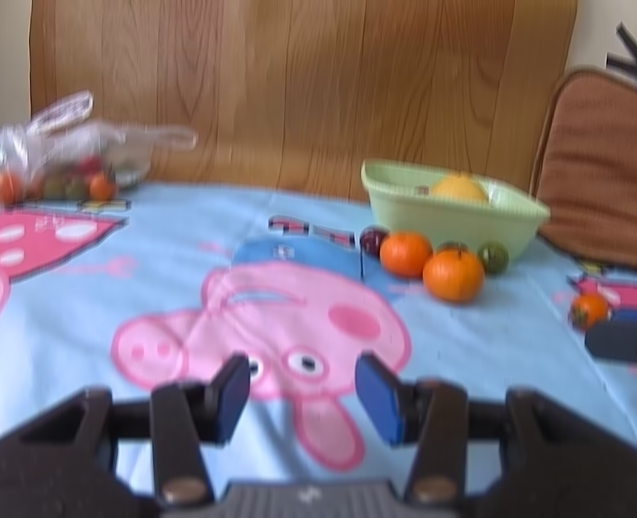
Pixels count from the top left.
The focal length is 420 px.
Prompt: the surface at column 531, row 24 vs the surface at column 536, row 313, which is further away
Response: the surface at column 531, row 24

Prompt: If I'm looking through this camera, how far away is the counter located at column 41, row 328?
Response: 19.5 centimeters

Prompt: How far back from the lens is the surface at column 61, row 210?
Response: 36.9 centimeters

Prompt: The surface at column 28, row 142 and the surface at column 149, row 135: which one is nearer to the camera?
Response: the surface at column 28, row 142

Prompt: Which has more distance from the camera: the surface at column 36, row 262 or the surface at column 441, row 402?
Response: the surface at column 36, row 262

